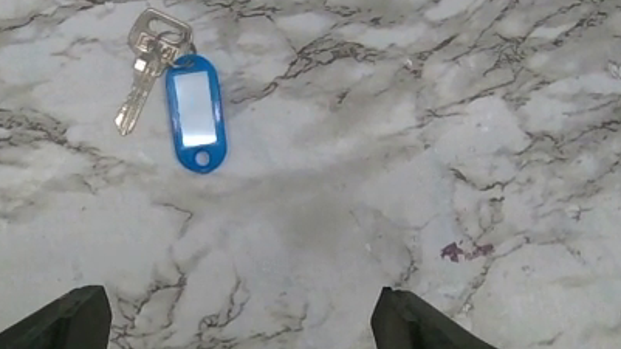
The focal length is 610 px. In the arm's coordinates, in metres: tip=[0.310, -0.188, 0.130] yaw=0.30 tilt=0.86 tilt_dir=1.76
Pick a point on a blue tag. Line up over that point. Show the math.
Blue tag: at (191, 79)
Going straight down, the gripper lands at: (220, 265)
Gap right in the picture ≈ -0.012 m
Gap up in the picture ≈ 0.079 m
Picture right, in the arm's axes = (cos(yaw), sin(yaw)) = (cos(0.30), sin(0.30)) = (0.955, 0.296)
Picture up, in the arm's axes = (-sin(yaw), cos(yaw)) = (-0.296, 0.955)
Move = gap right × picture right + gap up × picture up = -0.012 × (0.955, 0.296) + 0.079 × (-0.296, 0.955) = (-0.035, 0.072) m
Target = tip + move = (0.310, -0.188) + (-0.035, 0.072) = (0.275, -0.116) m
Distance to move = √((-0.035)² + 0.072²) = 0.080 m
Already lined up (within 0.02 m)? 0.080 ≥ 0.02, so no
